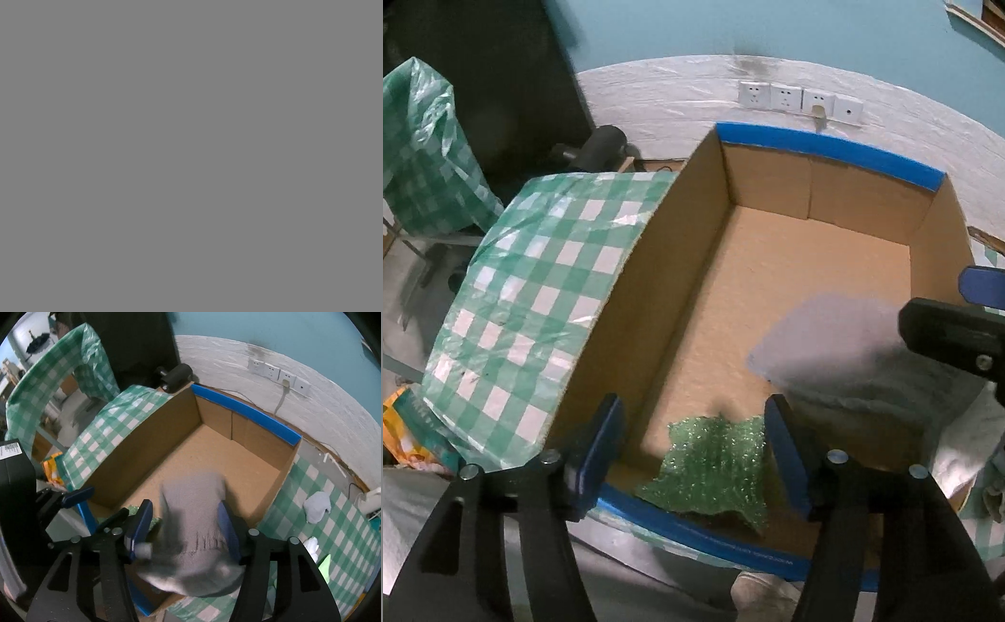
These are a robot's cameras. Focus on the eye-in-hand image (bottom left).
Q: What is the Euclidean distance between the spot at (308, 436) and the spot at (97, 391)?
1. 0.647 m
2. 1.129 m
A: 2
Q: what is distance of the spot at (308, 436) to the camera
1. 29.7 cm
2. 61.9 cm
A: 2
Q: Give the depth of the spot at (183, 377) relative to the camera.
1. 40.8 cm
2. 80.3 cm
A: 2
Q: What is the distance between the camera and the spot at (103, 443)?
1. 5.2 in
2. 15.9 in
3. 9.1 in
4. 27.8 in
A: 2
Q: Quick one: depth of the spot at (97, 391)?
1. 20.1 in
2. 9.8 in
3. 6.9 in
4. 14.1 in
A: 1
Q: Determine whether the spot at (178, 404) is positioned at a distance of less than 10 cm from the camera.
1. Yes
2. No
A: 2
